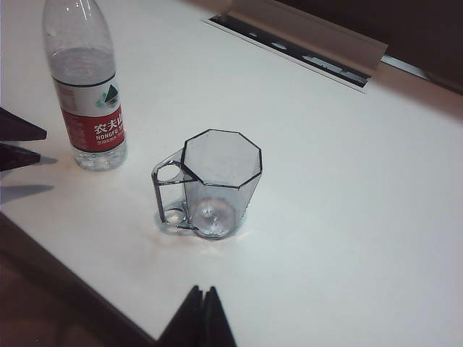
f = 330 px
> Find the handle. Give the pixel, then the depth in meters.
(169, 195), 0.404 m
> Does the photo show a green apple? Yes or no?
no
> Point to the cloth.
I can't spot any cloth.
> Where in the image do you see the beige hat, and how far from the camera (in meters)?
This image doesn't seem to have a beige hat in it.
